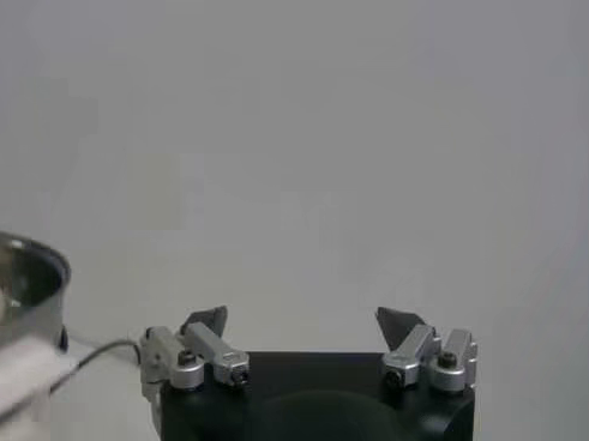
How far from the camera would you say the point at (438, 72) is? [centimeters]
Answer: 42.9 cm
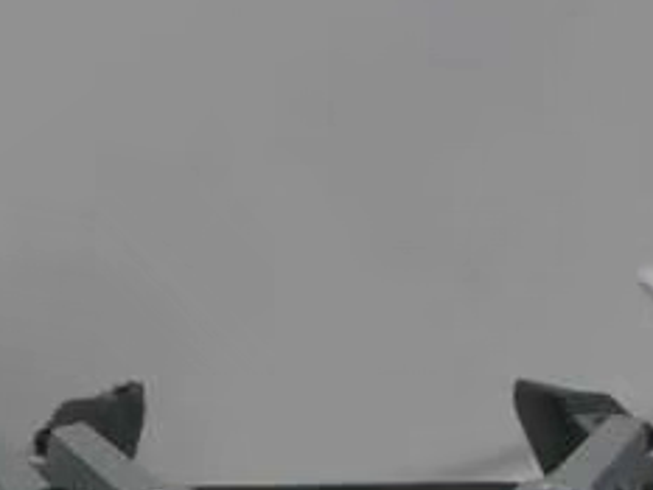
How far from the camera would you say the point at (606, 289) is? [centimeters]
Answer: 63.6 cm
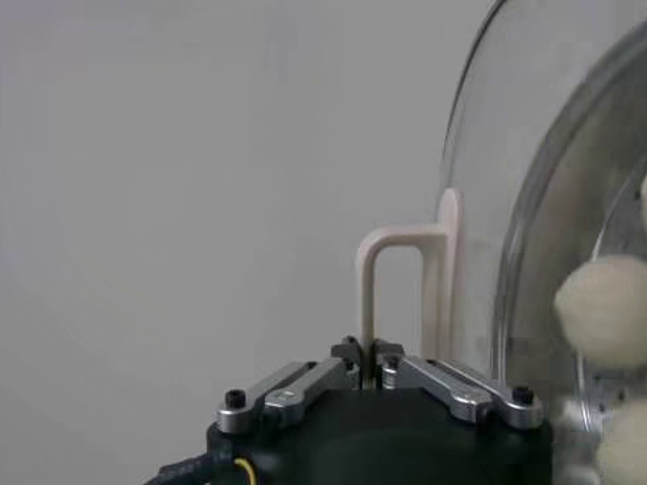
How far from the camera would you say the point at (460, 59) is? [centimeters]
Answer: 51.0 cm
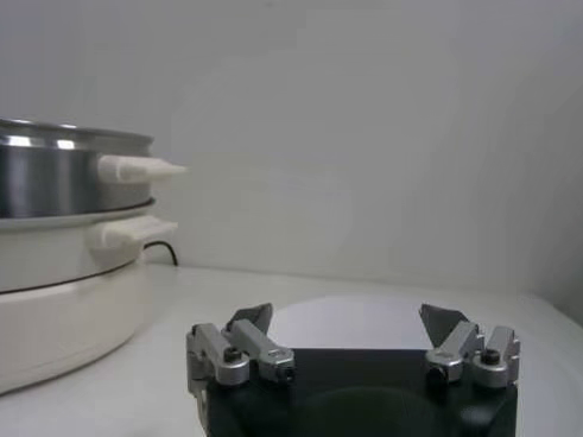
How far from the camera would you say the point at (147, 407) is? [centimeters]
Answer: 33.2 cm
